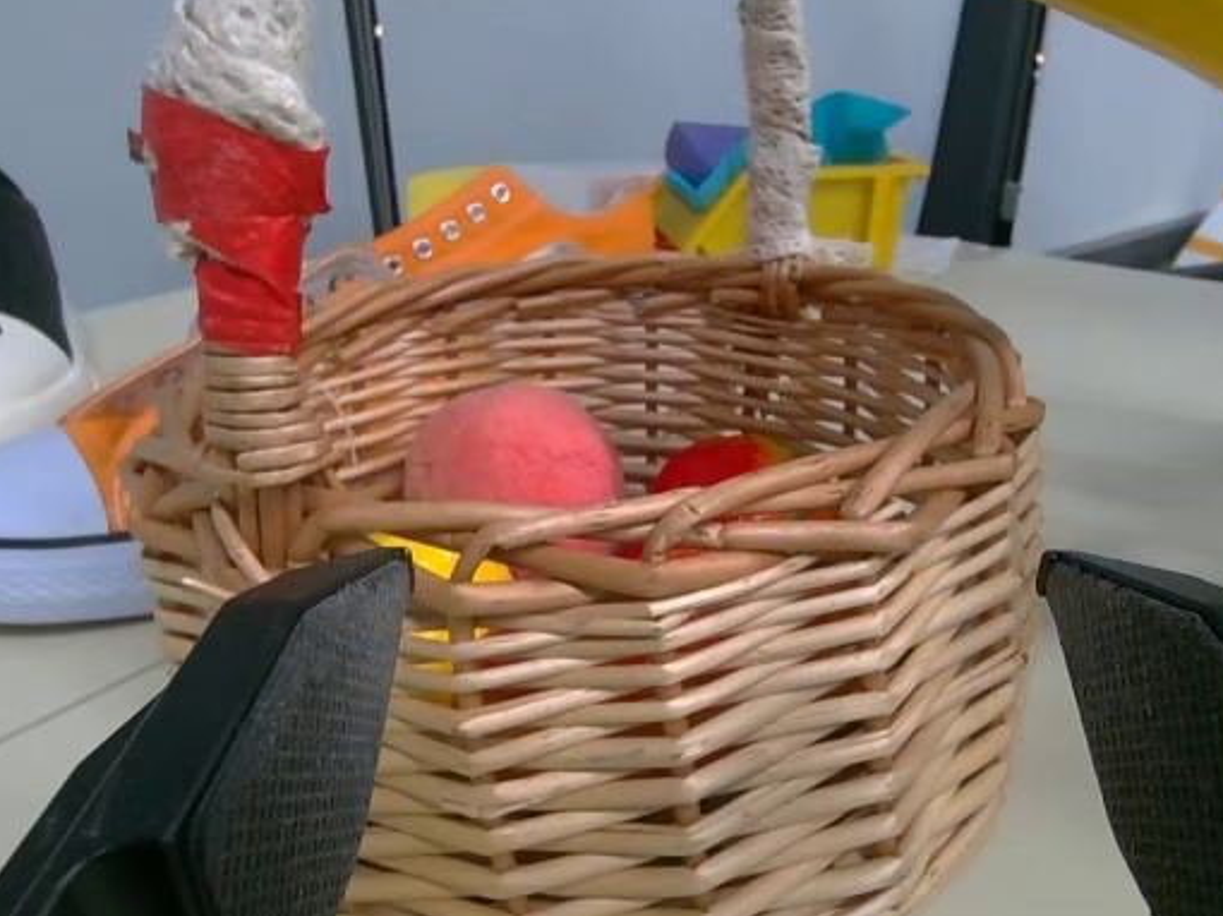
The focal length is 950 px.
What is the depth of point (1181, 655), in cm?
7.6
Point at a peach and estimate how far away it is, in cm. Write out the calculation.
Location: (511, 449)
Edges: (413, 439), (612, 447)
Size in the image = sqrt((612 - 413)^2 + (447 - 439)^2) = 199 px
Physical size ≈ 5.7 cm
Distance from the camera = focal length * physical size / size in the image = 950 * 5.7 / 199 = 27.2 cm
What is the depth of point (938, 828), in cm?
17.6
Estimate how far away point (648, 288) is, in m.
0.290
